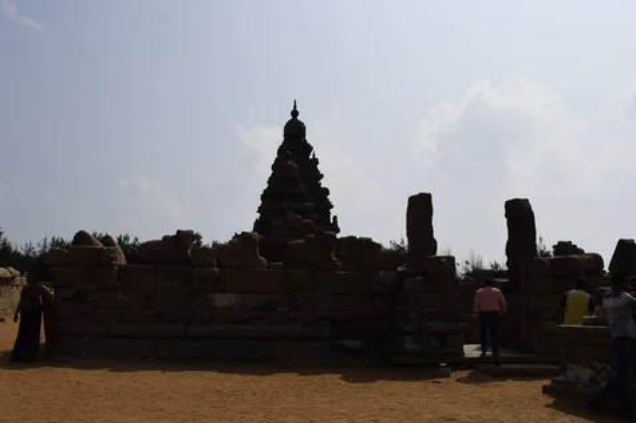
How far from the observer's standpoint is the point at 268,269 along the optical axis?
1227cm

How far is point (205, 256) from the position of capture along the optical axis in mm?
11972

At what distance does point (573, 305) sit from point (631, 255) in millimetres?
4300

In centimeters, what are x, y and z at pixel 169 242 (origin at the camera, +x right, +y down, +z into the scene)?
(-259, 55, 1209)

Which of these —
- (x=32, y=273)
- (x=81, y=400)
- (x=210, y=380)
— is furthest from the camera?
(x=32, y=273)

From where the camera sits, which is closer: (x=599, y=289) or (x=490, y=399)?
(x=490, y=399)

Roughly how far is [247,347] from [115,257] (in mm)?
2751

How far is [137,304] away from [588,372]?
23.6ft

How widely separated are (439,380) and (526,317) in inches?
142

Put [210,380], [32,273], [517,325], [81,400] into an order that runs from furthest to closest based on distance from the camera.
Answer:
[517,325]
[32,273]
[210,380]
[81,400]

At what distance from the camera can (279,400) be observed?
858 centimetres

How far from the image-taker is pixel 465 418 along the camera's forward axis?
25.2 ft

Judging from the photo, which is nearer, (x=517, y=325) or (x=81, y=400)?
(x=81, y=400)

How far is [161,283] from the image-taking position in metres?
12.0

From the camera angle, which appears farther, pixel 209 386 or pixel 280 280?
pixel 280 280

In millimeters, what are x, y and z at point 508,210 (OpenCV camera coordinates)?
(3952, -11, 14690)

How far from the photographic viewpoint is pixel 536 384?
34.9 ft

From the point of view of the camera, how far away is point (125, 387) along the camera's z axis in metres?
9.08

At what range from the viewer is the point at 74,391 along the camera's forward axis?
342 inches

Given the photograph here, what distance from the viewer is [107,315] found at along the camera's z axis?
11.9 meters

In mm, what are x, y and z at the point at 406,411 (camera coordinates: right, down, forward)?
(1017, 2309, 8078)

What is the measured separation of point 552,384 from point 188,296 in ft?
19.7

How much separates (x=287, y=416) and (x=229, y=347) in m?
4.36
